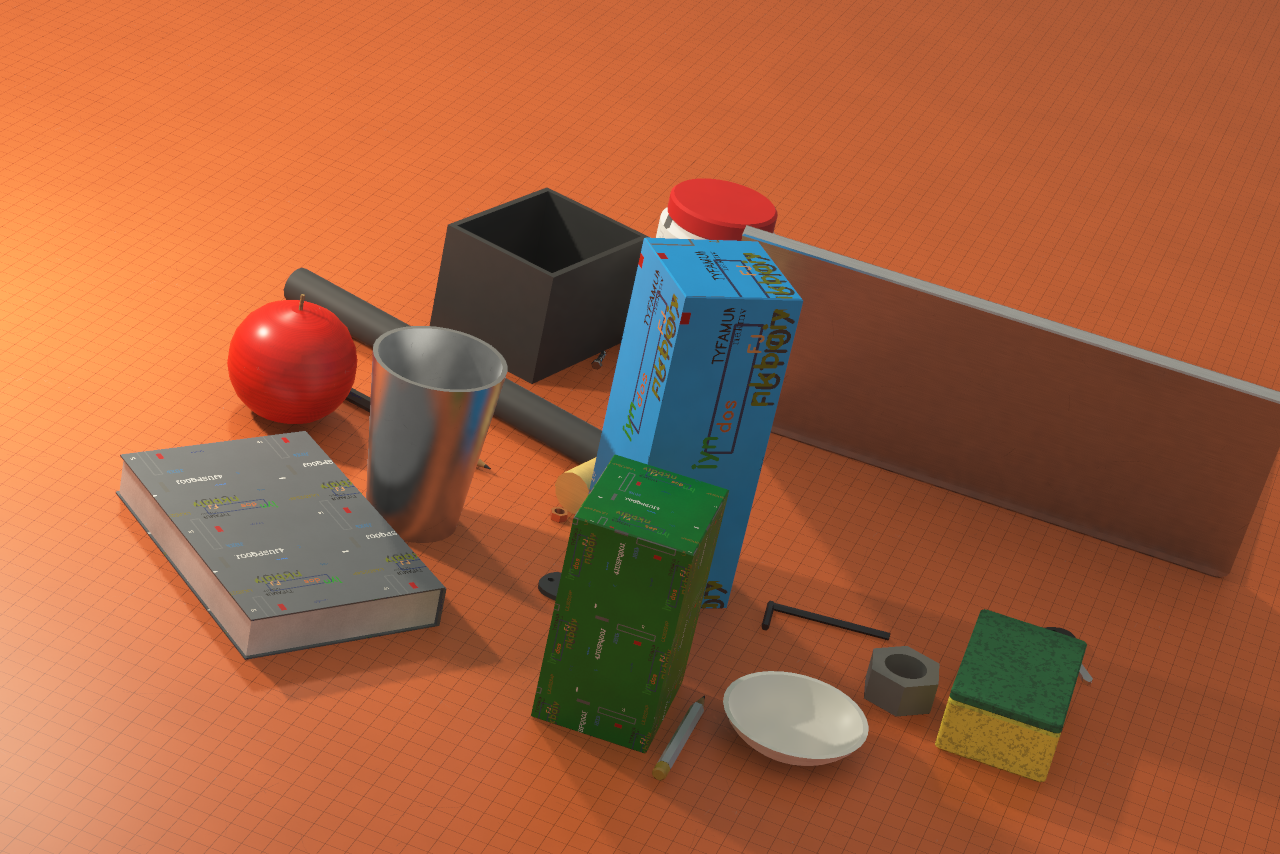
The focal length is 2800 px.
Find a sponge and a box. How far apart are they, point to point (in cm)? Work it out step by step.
Sponge: at (1011, 695), depth ~ 154.4 cm
Box: at (628, 602), depth ~ 145.9 cm
Offset in the image plane ~ 21.8 cm
Depth offset = 154.4 - 145.9 = 8.5 cm
Distance = sqrt(offset in the image plane**2 + depth offset**2) = sqrt(21.8**2 + 8.5**2) = 23.4 cm
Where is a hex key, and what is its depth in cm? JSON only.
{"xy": [819, 619], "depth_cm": 164.7}
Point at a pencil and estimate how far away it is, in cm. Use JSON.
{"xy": [678, 740], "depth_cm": 150.1}
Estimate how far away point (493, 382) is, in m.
1.598
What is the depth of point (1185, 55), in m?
2.686
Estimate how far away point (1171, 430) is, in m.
1.672
